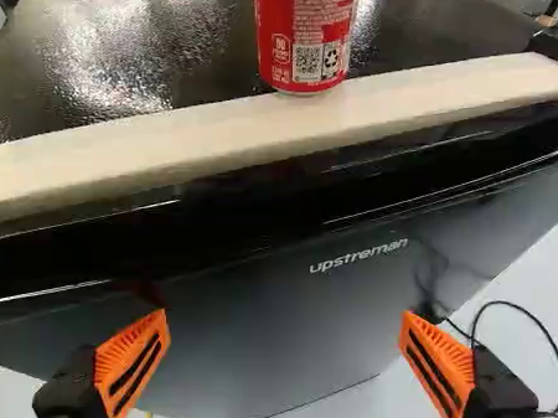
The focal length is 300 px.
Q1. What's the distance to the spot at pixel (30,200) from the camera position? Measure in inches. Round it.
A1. About 6 inches.

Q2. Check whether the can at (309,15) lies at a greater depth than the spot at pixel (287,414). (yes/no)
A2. no

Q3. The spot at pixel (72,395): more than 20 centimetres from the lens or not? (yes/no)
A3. no

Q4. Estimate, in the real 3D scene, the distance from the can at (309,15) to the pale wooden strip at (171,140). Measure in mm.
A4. Straight line: 96 millimetres.

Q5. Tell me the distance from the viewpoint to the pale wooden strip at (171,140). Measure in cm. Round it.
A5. Looks like 17 centimetres.

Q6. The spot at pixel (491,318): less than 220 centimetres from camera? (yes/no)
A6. yes

